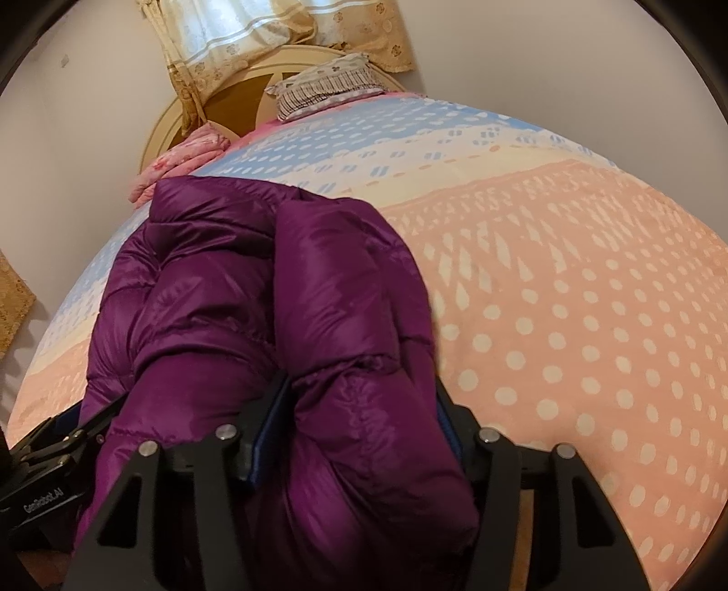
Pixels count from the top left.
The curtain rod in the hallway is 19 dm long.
> What's the depth of the point at 460,227 in this frame (cm)? Answer in JSON.
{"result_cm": 19.6}
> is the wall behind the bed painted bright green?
No, it's a plain greyish white.
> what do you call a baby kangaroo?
A joey
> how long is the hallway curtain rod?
The hallway curtain rod is 19 dm long.
> How far is the jacket seen at 318,291 from where the picture was taken (cm)? Answer in JSON.
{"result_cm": 9.9}
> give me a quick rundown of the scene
A black gripper is holding up a bunched, puffy piece of clothing in front of a bed. Behind it are a headboard, some bedding and a pillow, with curtains hanging above and plain walls around.
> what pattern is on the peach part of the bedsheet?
Pale dots and teardrop shapes
